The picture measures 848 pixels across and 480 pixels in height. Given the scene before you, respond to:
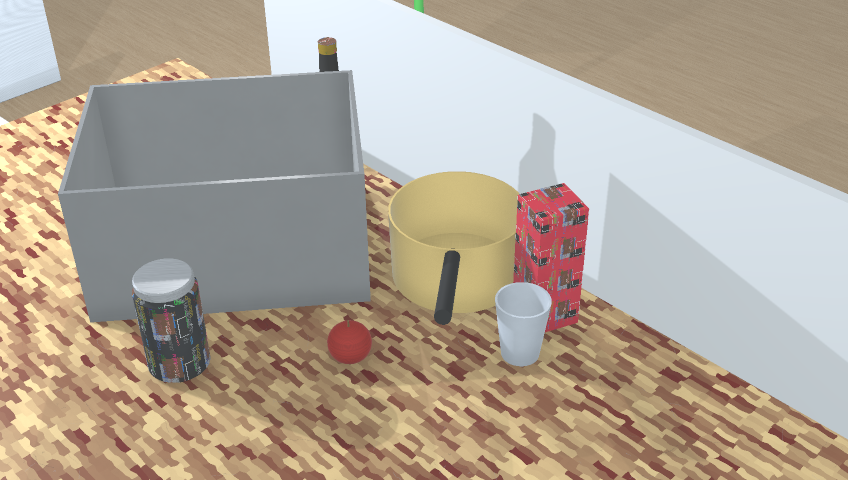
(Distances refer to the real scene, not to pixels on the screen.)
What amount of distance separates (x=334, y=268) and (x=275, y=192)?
0.15 meters

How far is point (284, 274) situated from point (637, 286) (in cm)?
65.0

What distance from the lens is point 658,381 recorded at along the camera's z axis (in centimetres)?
141.9

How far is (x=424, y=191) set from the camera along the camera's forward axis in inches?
64.08

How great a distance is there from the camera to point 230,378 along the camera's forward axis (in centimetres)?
143.1

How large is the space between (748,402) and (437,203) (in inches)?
21.55

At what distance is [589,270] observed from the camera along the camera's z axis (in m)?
1.91

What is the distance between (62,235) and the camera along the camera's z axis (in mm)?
1697

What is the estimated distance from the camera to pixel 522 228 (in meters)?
1.44

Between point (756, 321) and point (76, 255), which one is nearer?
point (76, 255)

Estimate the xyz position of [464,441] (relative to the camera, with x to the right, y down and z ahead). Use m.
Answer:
(0.051, 0.251, 1.336)

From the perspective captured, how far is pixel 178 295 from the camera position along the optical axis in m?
1.34

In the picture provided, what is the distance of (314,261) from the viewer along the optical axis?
1506 millimetres

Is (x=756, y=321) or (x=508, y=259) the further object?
(x=756, y=321)

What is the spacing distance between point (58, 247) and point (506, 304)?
722 mm

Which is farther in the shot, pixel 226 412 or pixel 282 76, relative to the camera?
pixel 282 76

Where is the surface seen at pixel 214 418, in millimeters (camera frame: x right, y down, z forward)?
(-268, 228, 1372)
